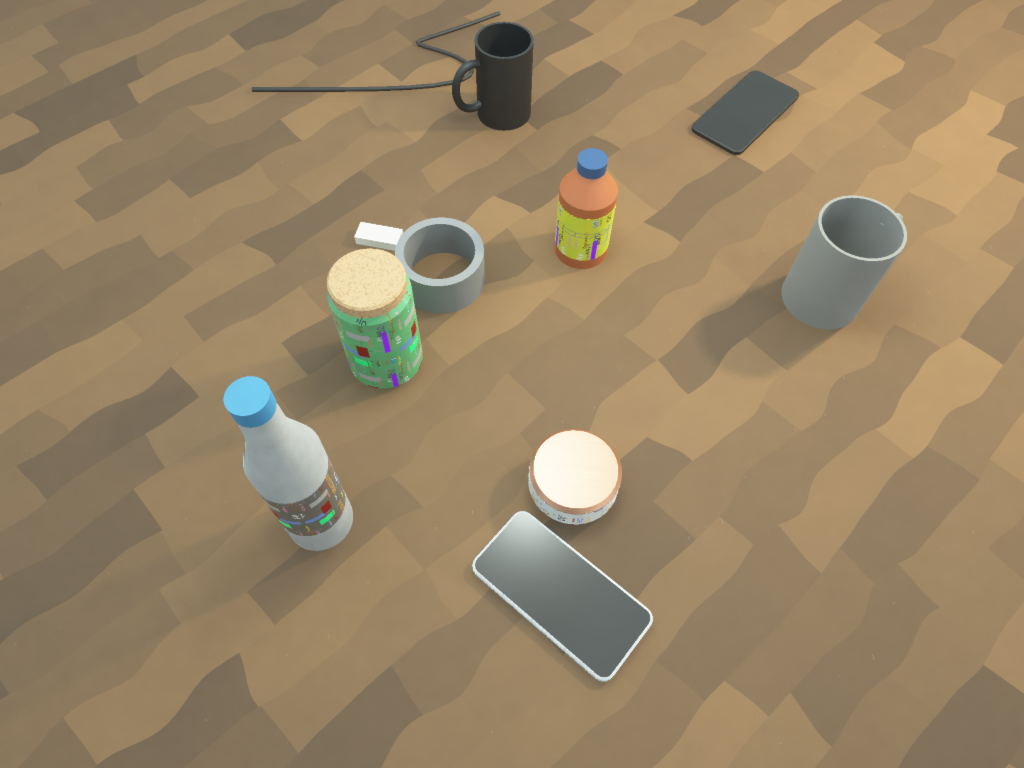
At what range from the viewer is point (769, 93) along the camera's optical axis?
0.989 meters

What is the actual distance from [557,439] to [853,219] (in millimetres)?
389

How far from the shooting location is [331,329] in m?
0.802

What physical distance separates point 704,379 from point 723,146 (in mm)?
343

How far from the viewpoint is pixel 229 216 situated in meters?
0.882

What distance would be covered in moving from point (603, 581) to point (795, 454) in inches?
9.21

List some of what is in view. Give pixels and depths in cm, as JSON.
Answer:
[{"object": "bottle", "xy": [289, 468], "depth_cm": 54.9}]

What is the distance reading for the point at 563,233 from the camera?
812mm

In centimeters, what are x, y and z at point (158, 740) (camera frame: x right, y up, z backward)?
(-28.2, -28.4, -59.9)

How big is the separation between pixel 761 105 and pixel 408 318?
590mm

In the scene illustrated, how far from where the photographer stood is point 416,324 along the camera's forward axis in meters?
0.724

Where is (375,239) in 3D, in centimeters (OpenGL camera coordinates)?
(-15.5, 16.4, -85.1)

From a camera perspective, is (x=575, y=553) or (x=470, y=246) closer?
(x=575, y=553)

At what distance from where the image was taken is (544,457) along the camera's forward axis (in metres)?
0.689

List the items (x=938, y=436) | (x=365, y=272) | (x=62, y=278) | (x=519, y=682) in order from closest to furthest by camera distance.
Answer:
(x=519, y=682) → (x=365, y=272) → (x=938, y=436) → (x=62, y=278)

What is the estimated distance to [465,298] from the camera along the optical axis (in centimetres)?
80.5

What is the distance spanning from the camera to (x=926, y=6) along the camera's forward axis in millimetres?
1102

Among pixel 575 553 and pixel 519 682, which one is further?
pixel 575 553
